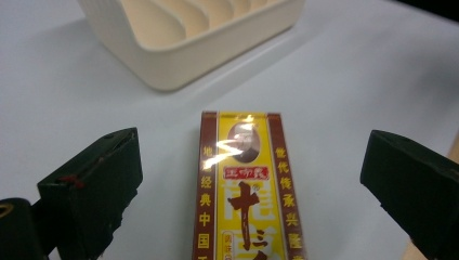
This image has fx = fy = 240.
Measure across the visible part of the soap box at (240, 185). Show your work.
Actual span ≈ 5.7 cm
Edges: (197, 185), (292, 185)
Apparent span = 292 − 197 = 95 px
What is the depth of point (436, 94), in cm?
23.8
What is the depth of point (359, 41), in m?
0.292
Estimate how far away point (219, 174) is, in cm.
14.2
